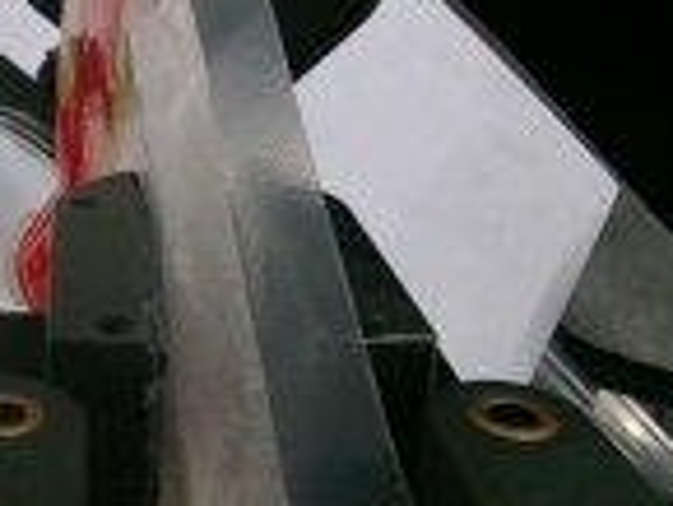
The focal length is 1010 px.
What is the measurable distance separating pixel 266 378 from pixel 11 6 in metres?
0.301

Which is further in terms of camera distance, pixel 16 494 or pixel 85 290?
pixel 85 290

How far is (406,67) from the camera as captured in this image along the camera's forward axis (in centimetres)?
46.2

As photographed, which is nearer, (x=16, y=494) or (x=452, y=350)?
(x=16, y=494)

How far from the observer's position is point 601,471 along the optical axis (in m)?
0.076

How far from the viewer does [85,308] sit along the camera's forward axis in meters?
0.084

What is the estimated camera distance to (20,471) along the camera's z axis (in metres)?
0.067

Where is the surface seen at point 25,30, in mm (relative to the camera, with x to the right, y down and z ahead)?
(-110, -80, 344)

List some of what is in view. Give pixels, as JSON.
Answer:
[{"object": "clear sealed edge strip", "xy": [271, 225]}]

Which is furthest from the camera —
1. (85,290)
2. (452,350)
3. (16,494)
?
(452,350)

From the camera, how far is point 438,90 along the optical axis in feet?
1.541

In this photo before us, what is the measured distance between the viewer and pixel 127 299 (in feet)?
0.284

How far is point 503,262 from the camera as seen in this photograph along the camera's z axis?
1.484ft

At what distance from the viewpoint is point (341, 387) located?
0.267 feet

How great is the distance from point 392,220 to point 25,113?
0.210 m

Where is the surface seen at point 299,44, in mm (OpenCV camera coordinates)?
(-9, -44, 218)

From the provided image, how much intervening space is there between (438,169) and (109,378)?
1.230 ft

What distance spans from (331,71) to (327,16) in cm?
21.9
